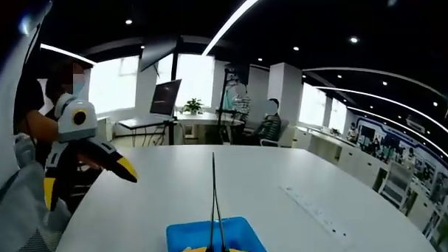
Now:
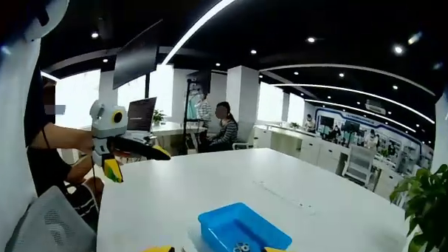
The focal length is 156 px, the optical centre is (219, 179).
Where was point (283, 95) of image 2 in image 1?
[326, 99]
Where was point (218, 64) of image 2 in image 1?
[260, 59]
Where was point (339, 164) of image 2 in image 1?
[377, 180]
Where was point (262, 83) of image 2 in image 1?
[305, 84]
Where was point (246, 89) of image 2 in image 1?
[288, 87]
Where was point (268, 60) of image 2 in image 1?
[310, 59]
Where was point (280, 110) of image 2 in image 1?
[322, 114]
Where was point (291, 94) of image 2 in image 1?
[333, 100]
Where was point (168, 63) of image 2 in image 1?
[208, 54]
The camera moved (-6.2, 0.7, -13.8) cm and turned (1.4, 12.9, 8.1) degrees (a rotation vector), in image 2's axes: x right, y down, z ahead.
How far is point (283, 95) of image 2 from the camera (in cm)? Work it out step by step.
Match in image 1: (326, 99)
Lens distortion: too large to triangulate
Depth ~ 526.7 cm
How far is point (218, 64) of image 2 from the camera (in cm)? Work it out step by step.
Match in image 1: (260, 59)
Lens distortion: too large to triangulate
Depth ~ 369.3 cm
